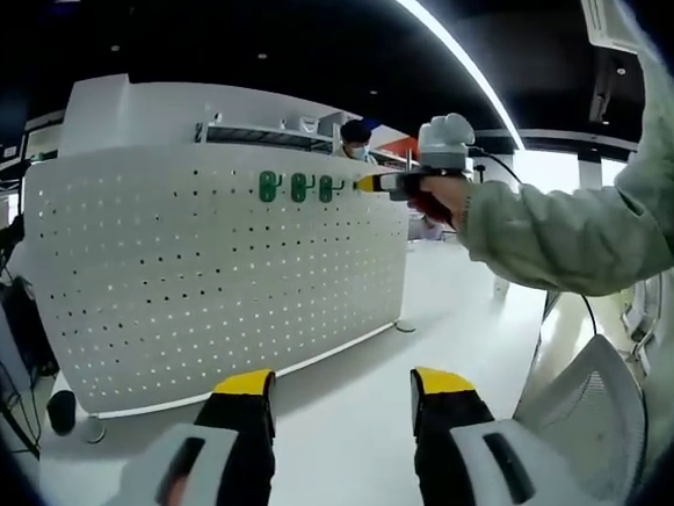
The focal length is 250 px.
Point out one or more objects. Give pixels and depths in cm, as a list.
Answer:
- white table (348,436): 25.9 cm
- pegboard (197,275): 28.1 cm

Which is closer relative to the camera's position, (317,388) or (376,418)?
(376,418)

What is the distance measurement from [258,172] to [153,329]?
25.6cm

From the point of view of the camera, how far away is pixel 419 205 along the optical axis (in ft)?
1.050

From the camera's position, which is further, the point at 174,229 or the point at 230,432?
the point at 174,229

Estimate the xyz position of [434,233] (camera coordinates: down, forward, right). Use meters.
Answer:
(-0.183, 2.191, 0.918)

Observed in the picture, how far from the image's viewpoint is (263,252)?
339 mm

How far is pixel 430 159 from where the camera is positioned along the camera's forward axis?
10.90 inches

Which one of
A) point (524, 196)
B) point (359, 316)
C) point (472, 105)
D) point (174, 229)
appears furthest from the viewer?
point (472, 105)

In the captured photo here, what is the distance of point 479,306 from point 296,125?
277.4 centimetres

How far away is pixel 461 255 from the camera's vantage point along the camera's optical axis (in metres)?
1.471

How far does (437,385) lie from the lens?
0.086 meters

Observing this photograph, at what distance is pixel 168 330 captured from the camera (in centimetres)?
25.9

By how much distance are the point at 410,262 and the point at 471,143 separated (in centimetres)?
103.7

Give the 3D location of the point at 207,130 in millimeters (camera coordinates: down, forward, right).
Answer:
(-1084, 1756, -1149)

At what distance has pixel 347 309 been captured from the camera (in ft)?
1.543

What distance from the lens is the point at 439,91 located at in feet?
9.521

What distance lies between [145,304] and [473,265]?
140.5cm
